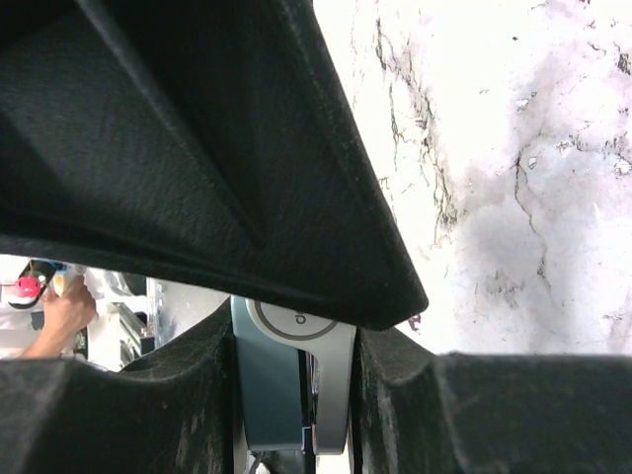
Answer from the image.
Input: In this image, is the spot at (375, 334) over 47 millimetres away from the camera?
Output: Yes
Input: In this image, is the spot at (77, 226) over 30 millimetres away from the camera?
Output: Yes
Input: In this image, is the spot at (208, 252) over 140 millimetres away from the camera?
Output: No
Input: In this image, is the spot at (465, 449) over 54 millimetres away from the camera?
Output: No
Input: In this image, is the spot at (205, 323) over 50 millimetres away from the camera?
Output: Yes
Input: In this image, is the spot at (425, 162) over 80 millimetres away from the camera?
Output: Yes
